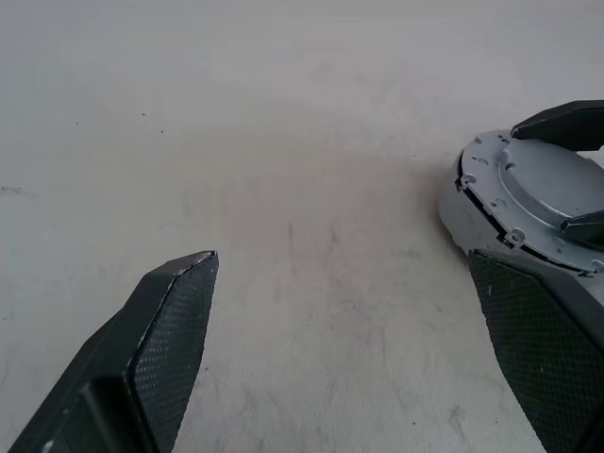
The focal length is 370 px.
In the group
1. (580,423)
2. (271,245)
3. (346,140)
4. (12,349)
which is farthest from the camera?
(346,140)

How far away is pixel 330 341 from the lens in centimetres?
15.2

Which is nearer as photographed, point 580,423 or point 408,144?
point 580,423

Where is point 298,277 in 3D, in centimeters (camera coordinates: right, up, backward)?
(-0.1, -2.2, -16.8)

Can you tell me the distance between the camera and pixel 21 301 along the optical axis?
0.142 m

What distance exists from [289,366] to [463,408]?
2.72 inches

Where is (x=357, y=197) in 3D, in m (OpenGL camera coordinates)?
(0.030, 0.017, -0.201)

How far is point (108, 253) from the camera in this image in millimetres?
160

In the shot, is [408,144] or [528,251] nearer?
[528,251]

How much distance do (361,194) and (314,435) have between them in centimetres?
12.0

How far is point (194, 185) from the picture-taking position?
190 millimetres

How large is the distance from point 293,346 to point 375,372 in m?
0.033

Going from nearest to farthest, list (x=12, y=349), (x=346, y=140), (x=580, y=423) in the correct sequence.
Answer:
1. (x=580, y=423)
2. (x=12, y=349)
3. (x=346, y=140)

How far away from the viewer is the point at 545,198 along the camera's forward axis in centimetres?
16.7

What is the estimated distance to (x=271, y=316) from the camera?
15.4cm

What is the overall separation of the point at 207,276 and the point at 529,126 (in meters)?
0.186

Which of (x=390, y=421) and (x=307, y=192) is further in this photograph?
(x=307, y=192)

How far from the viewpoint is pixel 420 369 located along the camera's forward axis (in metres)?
0.147

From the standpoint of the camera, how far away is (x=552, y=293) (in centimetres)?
6.9

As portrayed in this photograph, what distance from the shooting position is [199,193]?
187 mm

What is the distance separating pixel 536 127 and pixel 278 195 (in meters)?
0.139

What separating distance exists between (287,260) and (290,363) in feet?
0.155

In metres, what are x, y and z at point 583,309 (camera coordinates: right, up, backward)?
(0.050, -0.014, -0.065)
